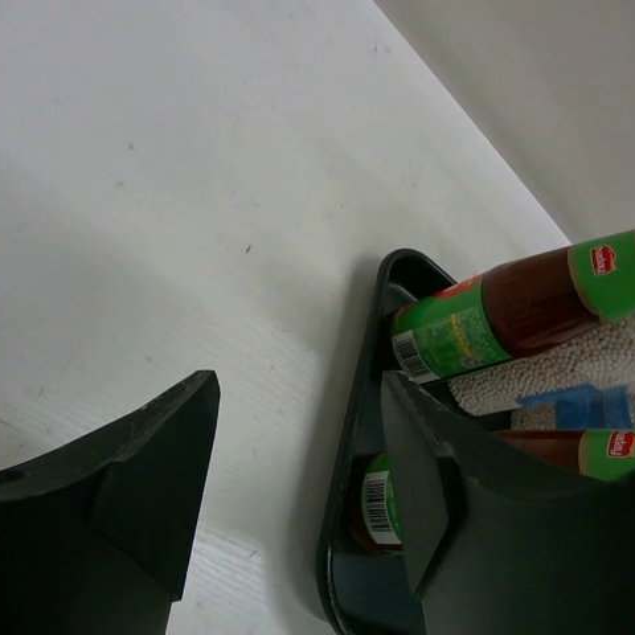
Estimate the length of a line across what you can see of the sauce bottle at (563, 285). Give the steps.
True size: about 4.3 cm
Edge pixels: (553, 250), (578, 333)
Size in pixels = sqrt((578 - 553)^2 + (333 - 250)^2) = 87 px
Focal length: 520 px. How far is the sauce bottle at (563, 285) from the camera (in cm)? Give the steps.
Distance = focal length * true size / size in pixels = 520 * 4.3 / 87 = 25.7 cm
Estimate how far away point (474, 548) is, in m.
0.064
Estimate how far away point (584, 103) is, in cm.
53.4
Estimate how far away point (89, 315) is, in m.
0.220
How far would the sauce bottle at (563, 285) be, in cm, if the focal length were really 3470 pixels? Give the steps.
Distance = focal length * true size / size in pixels = 3470 * 4.3 / 87 = 171.5 cm
